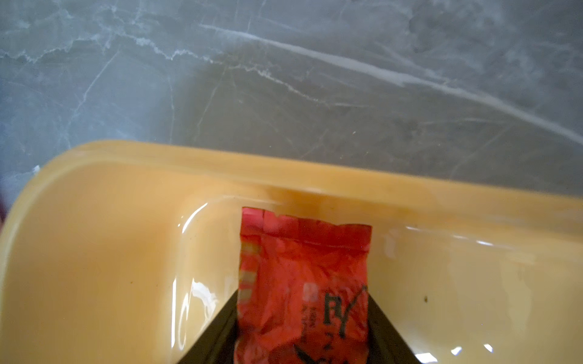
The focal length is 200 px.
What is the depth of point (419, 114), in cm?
9.8
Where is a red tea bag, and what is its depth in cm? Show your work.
Location: (302, 304)
Edges: (239, 285), (367, 291)
Span in pixels = √((367 − 239)² + (291 − 285)²) = 128 px
True span ≈ 4.2 cm
Depth = focal length × true span / span in pixels = 200 × 4.2 / 128 = 6.6 cm
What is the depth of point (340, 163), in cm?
10.5
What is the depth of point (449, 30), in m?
0.10
